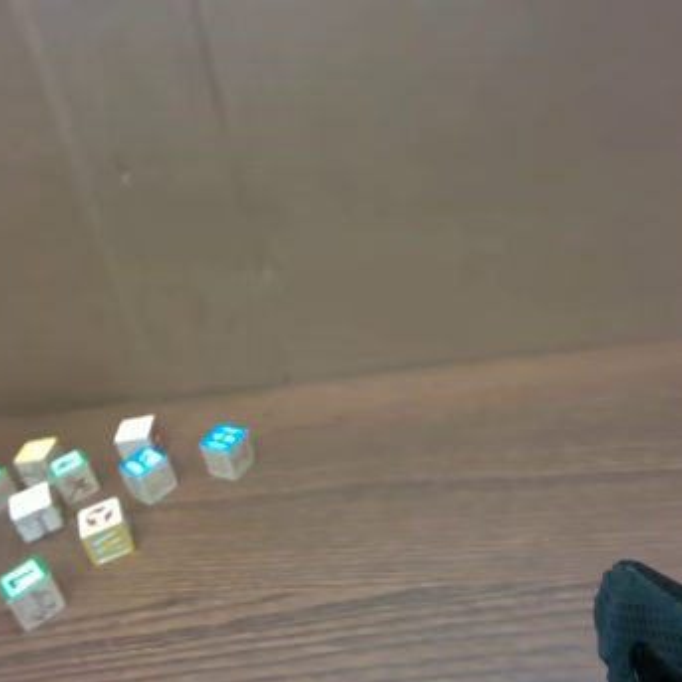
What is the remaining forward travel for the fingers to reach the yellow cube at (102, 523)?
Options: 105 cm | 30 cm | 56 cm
30 cm
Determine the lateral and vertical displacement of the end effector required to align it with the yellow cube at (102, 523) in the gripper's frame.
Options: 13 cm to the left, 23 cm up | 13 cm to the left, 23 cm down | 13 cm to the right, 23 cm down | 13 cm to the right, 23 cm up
13 cm to the left, 23 cm down
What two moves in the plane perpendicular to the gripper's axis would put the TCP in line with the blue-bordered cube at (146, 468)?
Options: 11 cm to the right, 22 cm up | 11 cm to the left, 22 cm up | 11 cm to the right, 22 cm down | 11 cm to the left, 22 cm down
11 cm to the left, 22 cm down
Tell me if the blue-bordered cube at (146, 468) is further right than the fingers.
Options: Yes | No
No
